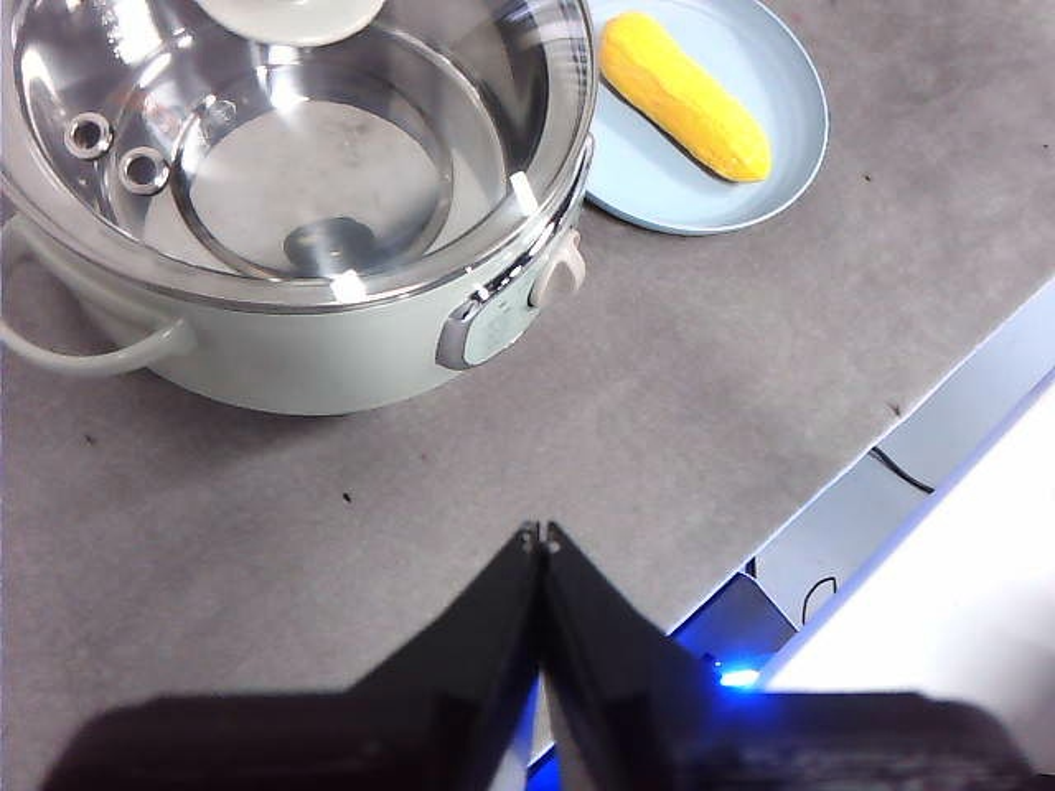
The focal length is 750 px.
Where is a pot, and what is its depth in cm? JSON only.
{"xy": [309, 205], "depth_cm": 38.1}
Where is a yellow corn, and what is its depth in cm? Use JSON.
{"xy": [647, 66], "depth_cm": 45.2}
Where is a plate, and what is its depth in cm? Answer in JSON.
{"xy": [647, 182], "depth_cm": 45.4}
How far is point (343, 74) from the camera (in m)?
0.391
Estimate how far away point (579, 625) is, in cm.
9.3
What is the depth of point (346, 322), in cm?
26.8
